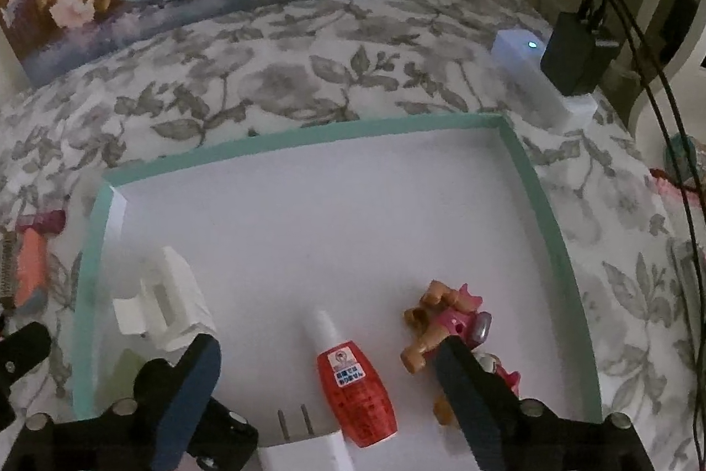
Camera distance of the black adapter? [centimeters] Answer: 17.2 cm
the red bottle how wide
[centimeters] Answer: 2.6 cm
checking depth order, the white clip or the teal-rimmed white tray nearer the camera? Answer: the white clip
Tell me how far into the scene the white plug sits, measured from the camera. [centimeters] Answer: 13.0 cm
